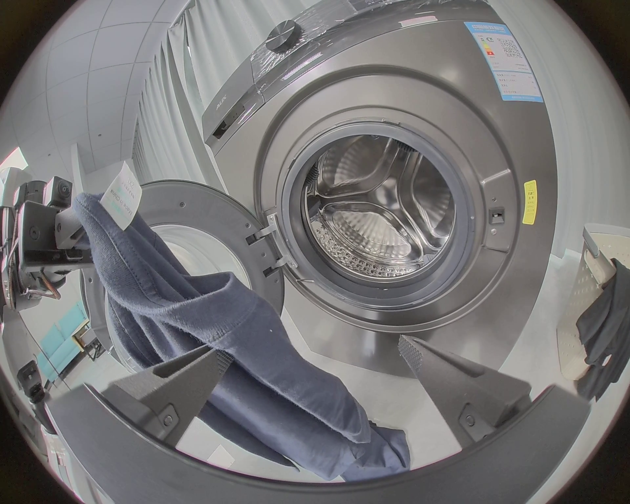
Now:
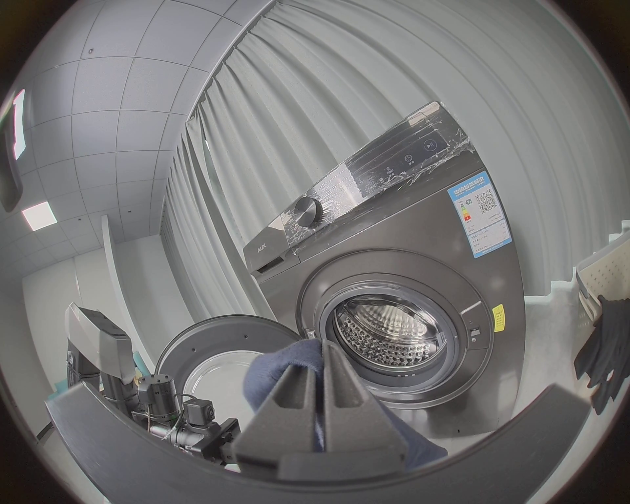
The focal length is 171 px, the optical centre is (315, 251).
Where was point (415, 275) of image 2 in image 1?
[422, 110]
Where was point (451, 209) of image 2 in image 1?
[470, 38]
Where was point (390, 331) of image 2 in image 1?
[368, 243]
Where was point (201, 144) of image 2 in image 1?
[182, 47]
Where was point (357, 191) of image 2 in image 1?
[350, 9]
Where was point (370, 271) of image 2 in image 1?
[359, 104]
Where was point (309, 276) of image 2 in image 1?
[274, 122]
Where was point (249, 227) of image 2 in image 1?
hidden
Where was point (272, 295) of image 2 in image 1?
[227, 165]
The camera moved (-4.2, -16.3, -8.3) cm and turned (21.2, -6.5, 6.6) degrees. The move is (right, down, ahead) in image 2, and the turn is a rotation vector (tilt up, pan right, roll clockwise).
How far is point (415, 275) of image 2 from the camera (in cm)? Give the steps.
In image 1: (422, 110)
Lens distortion: too large to triangulate
Depth by eye ≈ 26.8 cm
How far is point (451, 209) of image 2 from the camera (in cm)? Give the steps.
In image 1: (470, 38)
Lens distortion: too large to triangulate
Depth by eye ≈ 20.4 cm
